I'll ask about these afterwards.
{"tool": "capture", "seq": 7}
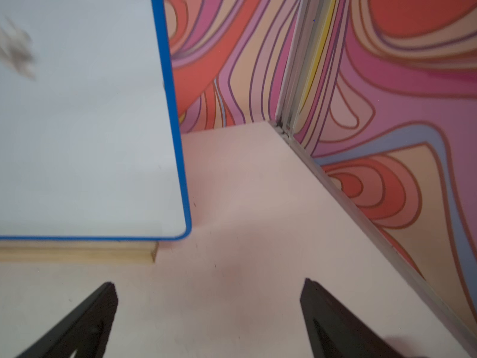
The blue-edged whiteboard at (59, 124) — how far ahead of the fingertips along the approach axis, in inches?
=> 3.2 inches.
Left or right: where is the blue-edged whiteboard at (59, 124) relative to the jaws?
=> Left.
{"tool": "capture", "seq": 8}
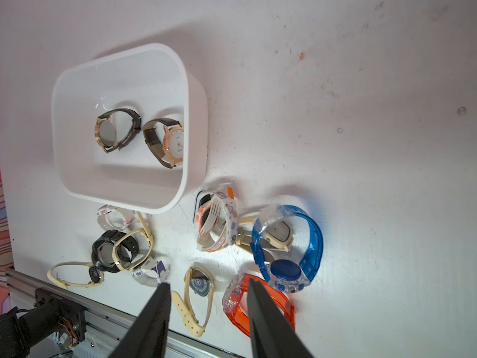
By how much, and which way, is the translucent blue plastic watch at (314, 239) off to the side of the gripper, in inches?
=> 3.9 inches right.
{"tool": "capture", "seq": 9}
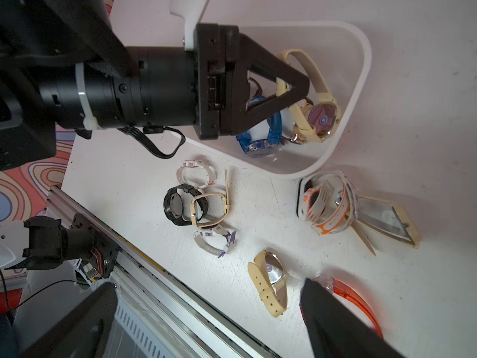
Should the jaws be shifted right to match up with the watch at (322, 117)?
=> Yep.
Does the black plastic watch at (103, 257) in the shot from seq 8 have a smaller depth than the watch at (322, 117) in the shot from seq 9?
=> Nope.
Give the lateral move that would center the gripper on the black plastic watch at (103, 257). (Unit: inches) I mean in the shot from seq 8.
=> 7.2 inches left.
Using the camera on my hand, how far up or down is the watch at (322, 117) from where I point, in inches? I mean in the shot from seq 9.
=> 1.9 inches up.
